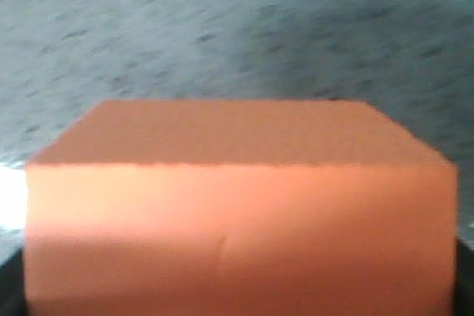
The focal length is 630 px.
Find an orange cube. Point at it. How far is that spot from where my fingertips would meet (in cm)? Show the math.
Where the fingertips would meet: pixel (251, 254), depth ≈ 11.7 cm
Orange cube: pixel (227, 250), depth ≈ 8.6 cm
Ahead = object depth - fingertip depth = 8.6 - 11.7 = -3.1 cm
Right of the fingertips ≈ -0.4 cm
Down from the fingertips ≈ -0.9 cm
Distance = sqrt(ahead^2 + right^2 + down^2) = sqrt((-3.1)^2 + (-0.4)^2 + (-0.9)^2) = 3.3 cm
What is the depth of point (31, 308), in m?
0.083
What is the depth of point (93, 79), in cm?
21.5
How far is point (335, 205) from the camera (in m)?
0.086
